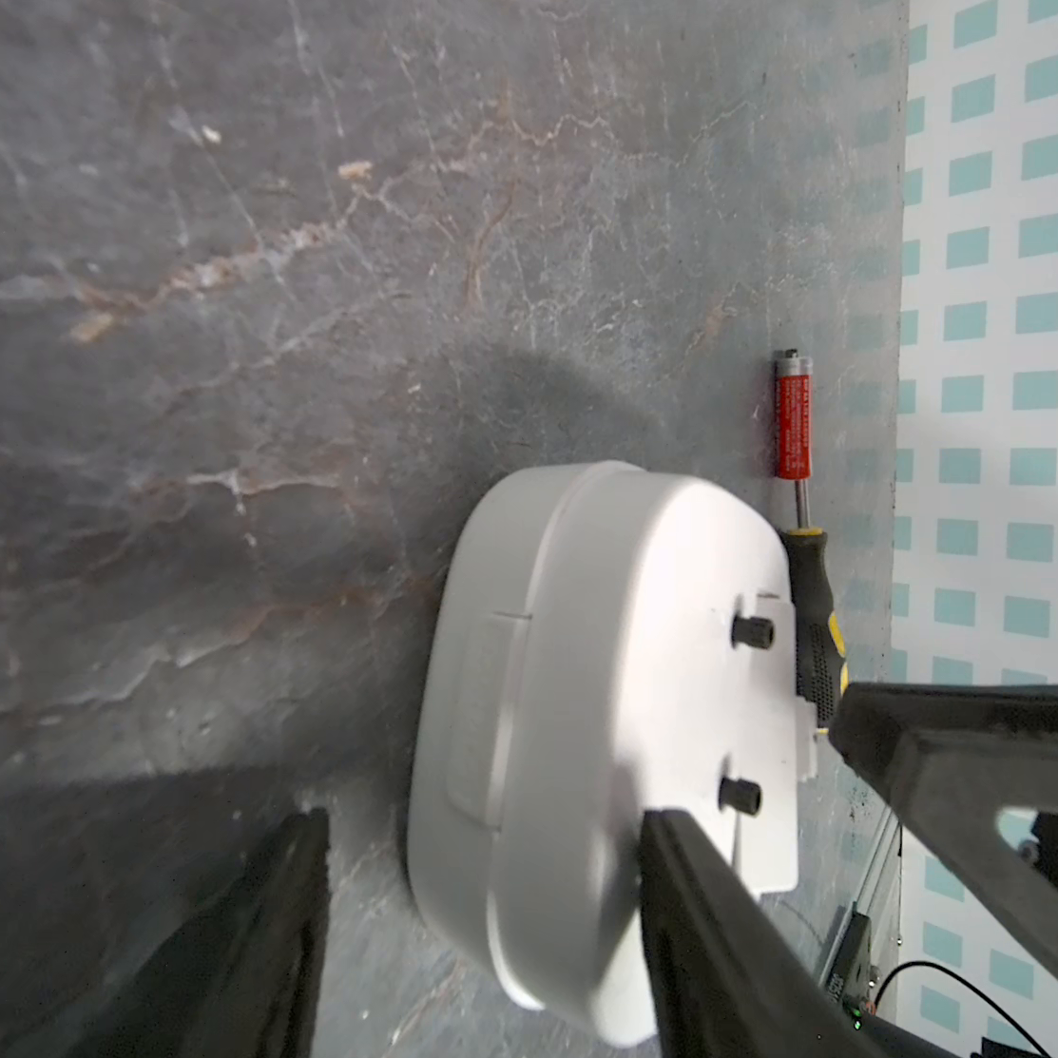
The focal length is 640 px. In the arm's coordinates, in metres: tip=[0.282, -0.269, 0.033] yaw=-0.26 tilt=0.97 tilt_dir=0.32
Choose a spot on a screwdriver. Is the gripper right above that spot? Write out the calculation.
Screwdriver: at (820, 658)
Going straight down, the gripper lands at: (471, 854)
Offset right in the picture ≈ 0.234 m
Offset up in the picture ≈ -0.016 m, after correcting for the viewing angle (in raw pixels, the point is above the landing spot)
Picture right, in the arm's axes = (cos(yaw), sin(yaw)) = (cos(-0.26), sin(-0.26)) = (0.966, -0.257)
Picture up, in the arm's axes = (-sin(yaw), cos(yaw)) = (0.257, 0.966)
Move = offset right × picture right + offset up × picture up = 0.234 × (0.966, -0.257) + (-0.016) × (0.257, 0.966) = (0.222, -0.076) m
Target = tip + move = (0.282, -0.269) + (0.222, -0.076) = (0.504, -0.345) m
Length of the move = √(0.222² + (-0.076)²) = 0.235 m
Lined up (within 0.02 m)? 0.235 ≥ 0.02, so no
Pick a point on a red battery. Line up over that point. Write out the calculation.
Red battery: at (796, 364)
Going straight down, the gripper lands at: (471, 854)
Offset right in the picture ≈ 0.218 m
Offset up in the picture ≈ 0.101 m
Picture right, in the arm's axes = (cos(yaw), sin(yaw)) = (cos(-0.26), sin(-0.26)) = (0.966, -0.257)
Picture up, in the arm's axes = (-sin(yaw), cos(yaw)) = (0.257, 0.966)
Move = offset right × picture right + offset up × picture up = 0.218 × (0.966, -0.257) + 0.101 × (0.257, 0.966) = (0.237, 0.042) m
Target = tip + move = (0.282, -0.269) + (0.237, 0.042) = (0.519, -0.227) m
Length of the move = √(0.237² + 0.042²) = 0.241 m
Lined up already (within 0.02 m)? 0.241 ≥ 0.02, so no
